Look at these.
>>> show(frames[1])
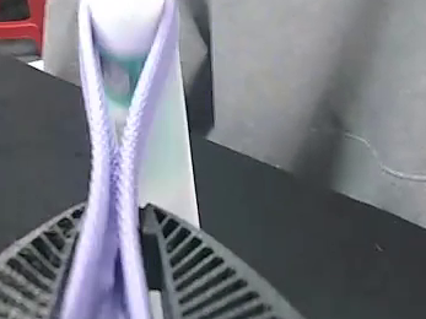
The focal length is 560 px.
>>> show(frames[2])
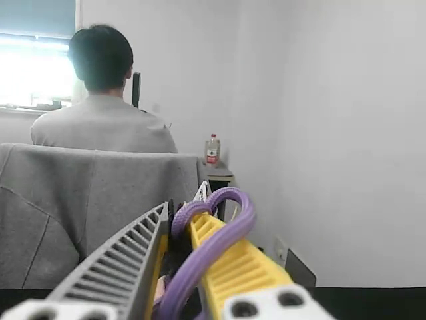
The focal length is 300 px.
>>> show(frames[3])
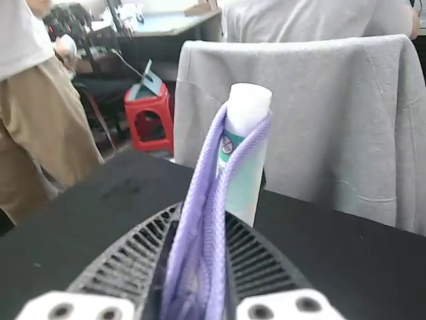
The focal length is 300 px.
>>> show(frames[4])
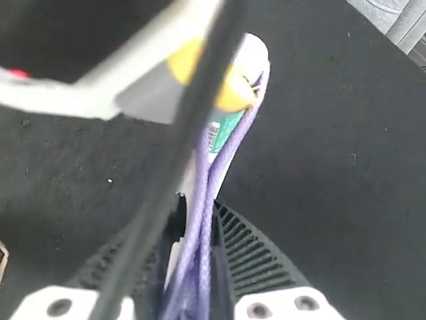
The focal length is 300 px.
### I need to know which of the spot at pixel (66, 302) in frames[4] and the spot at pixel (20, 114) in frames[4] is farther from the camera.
the spot at pixel (20, 114) in frames[4]

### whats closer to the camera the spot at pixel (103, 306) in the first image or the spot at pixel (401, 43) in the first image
the spot at pixel (103, 306) in the first image

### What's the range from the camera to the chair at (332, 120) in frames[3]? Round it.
58 cm

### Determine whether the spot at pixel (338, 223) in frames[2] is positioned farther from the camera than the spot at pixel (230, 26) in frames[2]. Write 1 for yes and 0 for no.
0

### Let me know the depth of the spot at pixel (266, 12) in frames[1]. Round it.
60 cm

